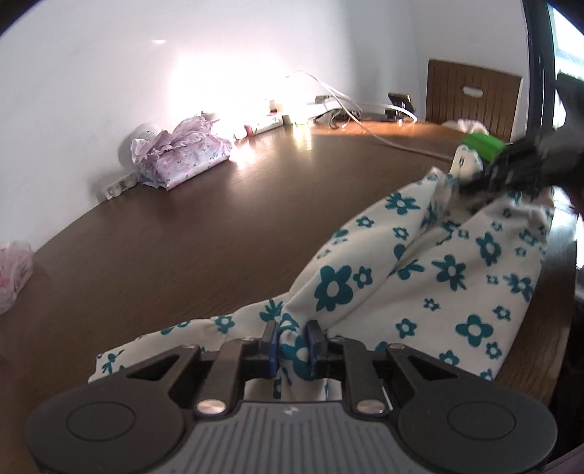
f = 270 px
In this image, which is closer: the spot at (x=377, y=384) or the spot at (x=520, y=265)?
The spot at (x=377, y=384).
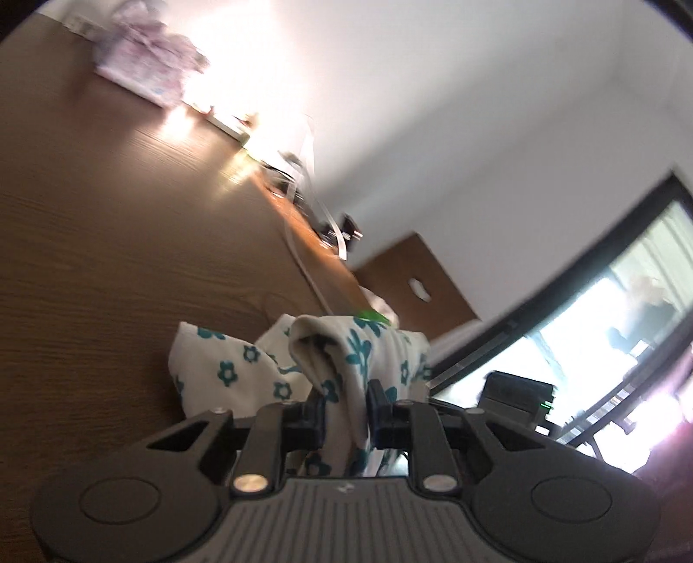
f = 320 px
In this image, which is closer: the spot at (x=247, y=68) or the spot at (x=129, y=350)?
The spot at (x=129, y=350).
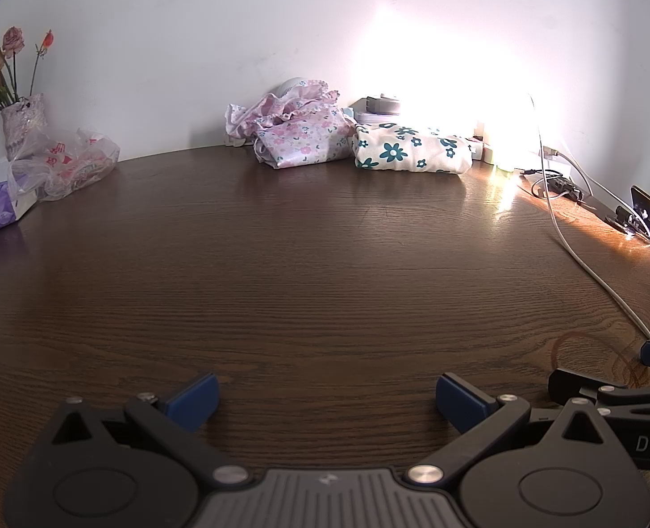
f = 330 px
In this image, which is closer: the spot at (x=159, y=207) or the spot at (x=117, y=97)?
The spot at (x=159, y=207).
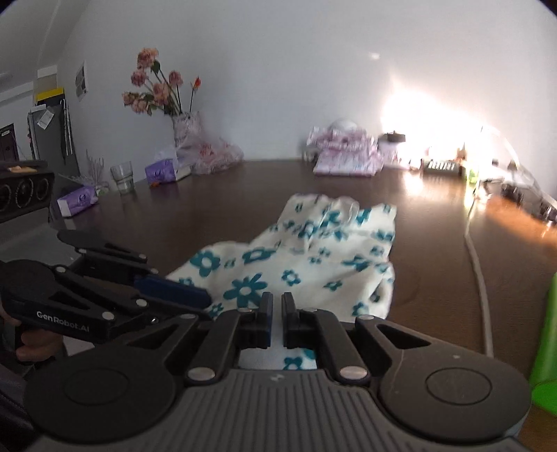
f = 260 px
In this image, which is closer: the spot at (x=253, y=73) or the spot at (x=98, y=308)?
The spot at (x=98, y=308).
